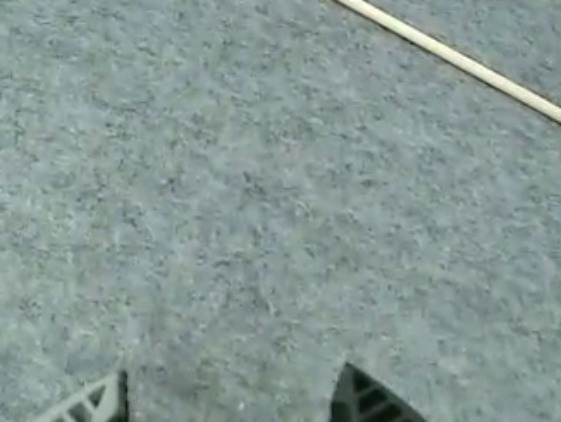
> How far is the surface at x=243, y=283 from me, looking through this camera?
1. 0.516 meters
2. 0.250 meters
2. 0.250 meters
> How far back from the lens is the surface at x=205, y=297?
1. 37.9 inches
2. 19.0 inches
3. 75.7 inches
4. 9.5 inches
4. 9.5 inches
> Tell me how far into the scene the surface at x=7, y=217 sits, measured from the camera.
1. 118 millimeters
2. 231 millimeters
2. 231 millimeters
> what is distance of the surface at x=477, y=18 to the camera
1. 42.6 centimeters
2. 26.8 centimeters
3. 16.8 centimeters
1. 42.6 centimeters
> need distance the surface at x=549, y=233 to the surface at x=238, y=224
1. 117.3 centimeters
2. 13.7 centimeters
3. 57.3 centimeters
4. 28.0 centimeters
2. 13.7 centimeters
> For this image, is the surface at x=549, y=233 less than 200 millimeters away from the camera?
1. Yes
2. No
2. No
